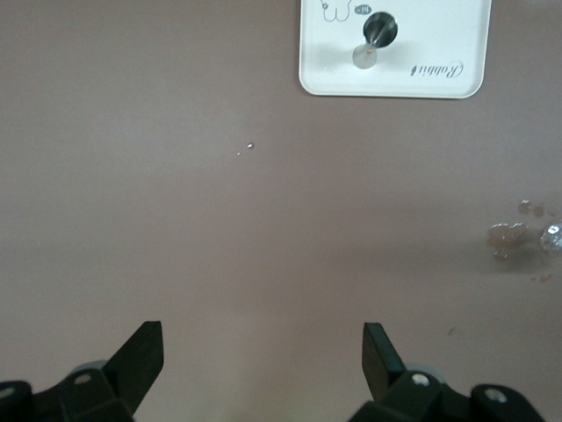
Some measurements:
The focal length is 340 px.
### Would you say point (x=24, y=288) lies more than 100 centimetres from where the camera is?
No

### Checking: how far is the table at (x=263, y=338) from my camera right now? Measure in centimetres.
It's 65.1 centimetres away.

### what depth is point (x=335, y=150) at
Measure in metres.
Maybe 0.595 metres.

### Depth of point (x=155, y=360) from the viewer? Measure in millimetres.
Roughly 146 millimetres.

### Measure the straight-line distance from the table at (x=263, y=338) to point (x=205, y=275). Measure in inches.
They're about 6.5 inches apart.

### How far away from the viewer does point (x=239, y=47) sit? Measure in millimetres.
I'd estimate 573 millimetres.

